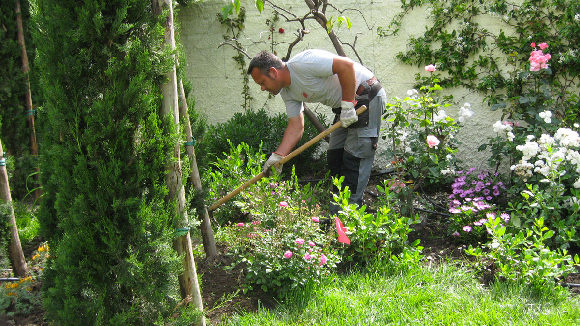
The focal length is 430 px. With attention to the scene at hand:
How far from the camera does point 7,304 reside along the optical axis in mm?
2652

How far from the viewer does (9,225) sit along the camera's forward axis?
3.03 metres

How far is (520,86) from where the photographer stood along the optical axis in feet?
14.8

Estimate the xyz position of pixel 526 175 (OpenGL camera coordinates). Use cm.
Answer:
(191, -10, -345)

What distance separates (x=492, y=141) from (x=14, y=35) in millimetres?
5056

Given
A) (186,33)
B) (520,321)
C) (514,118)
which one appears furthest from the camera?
(186,33)

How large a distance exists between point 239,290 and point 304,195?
1106 millimetres

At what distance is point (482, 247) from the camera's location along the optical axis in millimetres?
3178

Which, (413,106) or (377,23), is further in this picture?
(377,23)

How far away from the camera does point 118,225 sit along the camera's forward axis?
6.62 feet

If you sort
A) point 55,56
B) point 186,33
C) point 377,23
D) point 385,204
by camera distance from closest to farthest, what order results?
point 55,56 → point 385,204 → point 377,23 → point 186,33

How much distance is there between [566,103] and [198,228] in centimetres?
378

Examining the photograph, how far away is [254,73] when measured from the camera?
348 cm

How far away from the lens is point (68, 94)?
1.95 m

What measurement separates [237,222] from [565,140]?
2.77m

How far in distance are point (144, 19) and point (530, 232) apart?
8.57ft

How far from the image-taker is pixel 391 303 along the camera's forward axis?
8.43 feet

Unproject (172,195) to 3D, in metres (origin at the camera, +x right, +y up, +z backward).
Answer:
(-0.60, -0.17, -2.18)

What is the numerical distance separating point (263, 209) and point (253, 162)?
108 cm

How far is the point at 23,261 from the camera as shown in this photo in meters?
3.19

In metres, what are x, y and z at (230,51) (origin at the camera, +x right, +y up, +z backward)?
(-0.83, 1.57, -6.03)

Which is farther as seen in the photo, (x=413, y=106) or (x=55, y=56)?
(x=413, y=106)
